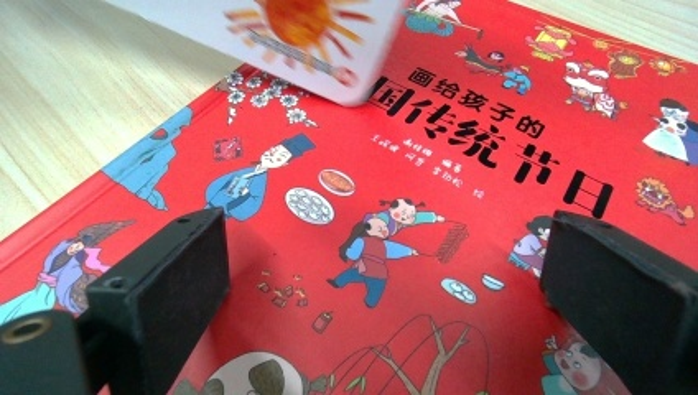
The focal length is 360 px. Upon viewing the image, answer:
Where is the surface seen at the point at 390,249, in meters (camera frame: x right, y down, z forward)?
(0.012, 0.015, 0.104)

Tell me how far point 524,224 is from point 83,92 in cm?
18.1

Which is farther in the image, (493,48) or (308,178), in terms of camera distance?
(493,48)

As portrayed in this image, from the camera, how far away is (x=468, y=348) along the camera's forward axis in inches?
3.53

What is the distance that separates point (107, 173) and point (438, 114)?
116 mm

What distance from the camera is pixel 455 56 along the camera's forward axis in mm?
149

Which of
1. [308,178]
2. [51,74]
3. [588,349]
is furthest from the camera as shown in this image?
[51,74]

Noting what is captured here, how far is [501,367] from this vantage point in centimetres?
8.7

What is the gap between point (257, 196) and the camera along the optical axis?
4.45 inches

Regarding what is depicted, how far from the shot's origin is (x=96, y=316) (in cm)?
5.3

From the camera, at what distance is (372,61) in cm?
11.9

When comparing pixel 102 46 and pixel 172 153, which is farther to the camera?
pixel 102 46

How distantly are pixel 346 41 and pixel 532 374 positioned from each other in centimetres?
10.9

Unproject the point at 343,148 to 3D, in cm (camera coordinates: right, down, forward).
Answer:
(-0.2, -1.7, 12.3)

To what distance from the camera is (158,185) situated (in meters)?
0.12

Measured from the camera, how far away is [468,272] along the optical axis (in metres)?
0.10

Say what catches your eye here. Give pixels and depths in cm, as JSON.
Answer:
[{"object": "red cover", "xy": [460, 204], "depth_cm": 11.1}, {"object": "board book", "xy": [305, 38], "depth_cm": 12.1}]

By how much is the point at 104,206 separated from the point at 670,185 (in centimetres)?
18.1
